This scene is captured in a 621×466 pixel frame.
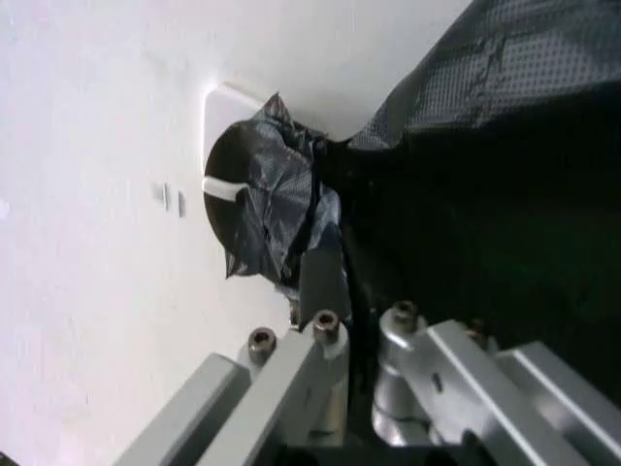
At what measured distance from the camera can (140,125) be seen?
201 mm

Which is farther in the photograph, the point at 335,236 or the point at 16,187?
the point at 16,187

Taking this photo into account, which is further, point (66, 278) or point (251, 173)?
point (66, 278)

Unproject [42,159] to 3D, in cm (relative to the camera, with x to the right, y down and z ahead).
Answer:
(-19.2, -4.1, 22.6)

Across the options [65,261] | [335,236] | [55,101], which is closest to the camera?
[335,236]

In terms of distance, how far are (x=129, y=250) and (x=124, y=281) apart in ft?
0.097

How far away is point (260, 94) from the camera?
0.175m

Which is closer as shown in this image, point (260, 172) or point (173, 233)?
point (260, 172)

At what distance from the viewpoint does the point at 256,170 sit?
143mm

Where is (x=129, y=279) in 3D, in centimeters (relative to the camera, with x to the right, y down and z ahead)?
(-14.1, 2.6, 24.8)

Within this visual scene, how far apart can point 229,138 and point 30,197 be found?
0.213 m

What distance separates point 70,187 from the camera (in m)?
0.228

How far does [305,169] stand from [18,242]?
30.1cm

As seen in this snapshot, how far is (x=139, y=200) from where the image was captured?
211mm

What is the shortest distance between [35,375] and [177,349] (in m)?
0.259

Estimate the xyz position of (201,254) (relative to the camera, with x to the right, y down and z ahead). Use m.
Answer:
(-0.071, 0.010, 0.211)

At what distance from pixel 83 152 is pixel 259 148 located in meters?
0.152

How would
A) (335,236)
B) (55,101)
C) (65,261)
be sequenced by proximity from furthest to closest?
(65,261) > (55,101) > (335,236)

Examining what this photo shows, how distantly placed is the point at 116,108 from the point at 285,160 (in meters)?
0.136

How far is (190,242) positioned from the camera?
0.692ft

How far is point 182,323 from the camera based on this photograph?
0.806 feet

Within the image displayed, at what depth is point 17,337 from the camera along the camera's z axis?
1.190ft

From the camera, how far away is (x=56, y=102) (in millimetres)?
211
